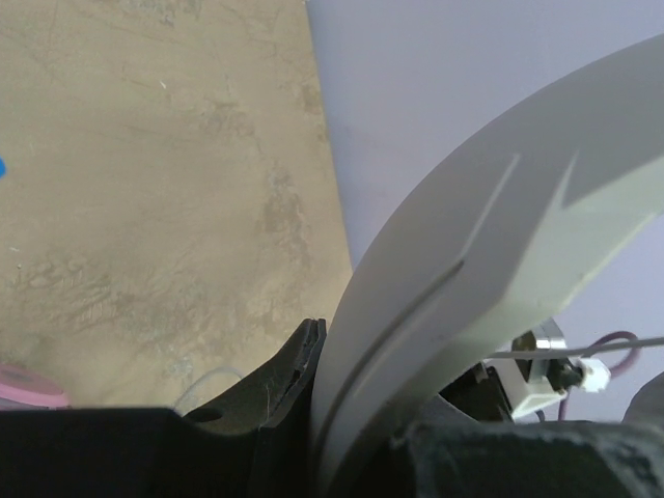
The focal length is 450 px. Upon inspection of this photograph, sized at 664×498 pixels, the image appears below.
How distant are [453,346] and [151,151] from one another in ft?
1.429

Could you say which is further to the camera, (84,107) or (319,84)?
(319,84)

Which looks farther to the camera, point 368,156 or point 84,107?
point 368,156

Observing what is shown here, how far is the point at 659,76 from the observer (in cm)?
5.7

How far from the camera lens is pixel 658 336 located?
54.7 centimetres

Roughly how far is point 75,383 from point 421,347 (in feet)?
1.274

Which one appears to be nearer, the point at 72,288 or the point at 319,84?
the point at 72,288

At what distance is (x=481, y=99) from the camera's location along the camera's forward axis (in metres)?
0.593

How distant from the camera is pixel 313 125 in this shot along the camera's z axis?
664mm

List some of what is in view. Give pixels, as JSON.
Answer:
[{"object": "broad grey band", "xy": [545, 208]}]

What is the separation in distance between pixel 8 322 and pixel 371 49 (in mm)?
553

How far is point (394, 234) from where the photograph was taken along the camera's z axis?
82mm

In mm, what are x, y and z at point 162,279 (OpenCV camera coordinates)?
(-162, 30, 442)

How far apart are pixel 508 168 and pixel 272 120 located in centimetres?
55.2

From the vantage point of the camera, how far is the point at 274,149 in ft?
1.931

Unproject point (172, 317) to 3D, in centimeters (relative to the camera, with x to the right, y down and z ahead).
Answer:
(-15.5, 6.8, 44.9)

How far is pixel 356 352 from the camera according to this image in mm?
73

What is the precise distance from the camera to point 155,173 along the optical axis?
0.441 metres
